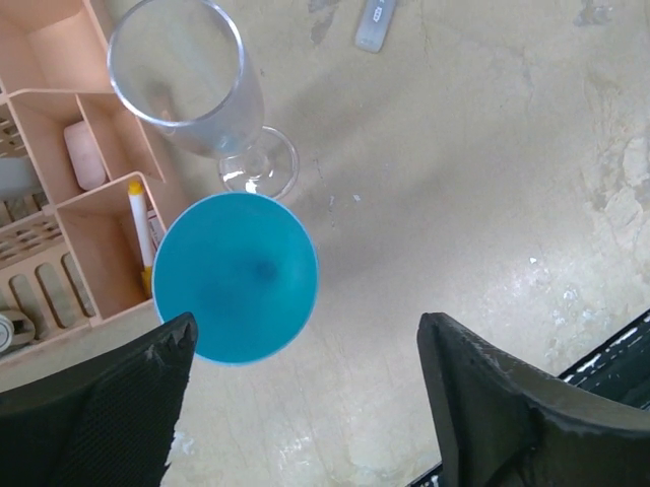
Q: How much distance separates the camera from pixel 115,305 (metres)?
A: Roughly 0.310 metres.
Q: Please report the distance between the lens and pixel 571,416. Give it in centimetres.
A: Roughly 6.5 centimetres.
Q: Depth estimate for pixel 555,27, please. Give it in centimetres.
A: Roughly 38.5 centimetres.
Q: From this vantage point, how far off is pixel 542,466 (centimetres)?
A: Roughly 7.1 centimetres.
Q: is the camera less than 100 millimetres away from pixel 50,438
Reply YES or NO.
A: YES.
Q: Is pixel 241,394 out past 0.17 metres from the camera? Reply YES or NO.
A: YES.
